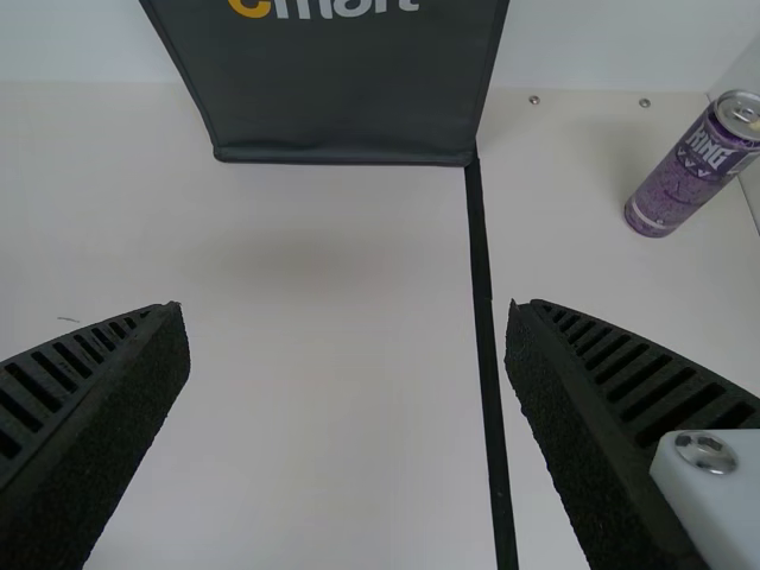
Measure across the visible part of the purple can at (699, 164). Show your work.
Real span ≈ 5.5 cm
Opposite edges: (675, 144), (723, 185)
Apparent span = √((723 − 675)² + (185 − 144)²) = 63 px
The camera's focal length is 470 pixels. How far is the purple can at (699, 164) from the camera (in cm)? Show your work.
Depth = focal length × real span / apparent span = 470 × 5.5 / 63 = 41.0 cm
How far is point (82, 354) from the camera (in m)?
0.088
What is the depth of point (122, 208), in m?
0.509
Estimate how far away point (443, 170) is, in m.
0.535
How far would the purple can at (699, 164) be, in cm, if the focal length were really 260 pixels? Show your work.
Depth = focal length × real span / apparent span = 260 × 5.5 / 63 = 22.7 cm
